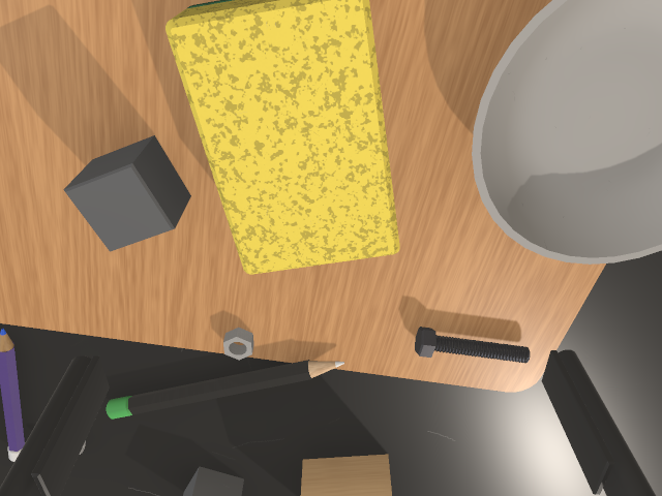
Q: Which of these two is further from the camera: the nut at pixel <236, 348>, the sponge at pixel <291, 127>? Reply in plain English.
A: The nut, by depth.
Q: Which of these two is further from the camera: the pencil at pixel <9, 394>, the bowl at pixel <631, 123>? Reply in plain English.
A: The pencil, by depth.
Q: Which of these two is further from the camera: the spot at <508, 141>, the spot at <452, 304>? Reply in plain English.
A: The spot at <452, 304>, by depth.
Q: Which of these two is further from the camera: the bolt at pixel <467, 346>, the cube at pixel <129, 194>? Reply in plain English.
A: The bolt, by depth.
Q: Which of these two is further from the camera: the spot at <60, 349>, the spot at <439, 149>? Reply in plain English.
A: The spot at <60, 349>, by depth.
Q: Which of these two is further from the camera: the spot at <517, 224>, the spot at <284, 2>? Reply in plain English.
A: The spot at <517, 224>, by depth.
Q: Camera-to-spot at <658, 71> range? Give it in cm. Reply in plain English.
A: I'd estimate 17.9 centimeters.
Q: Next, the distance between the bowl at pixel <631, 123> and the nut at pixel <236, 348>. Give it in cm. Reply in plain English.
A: Roughly 19.1 centimeters.
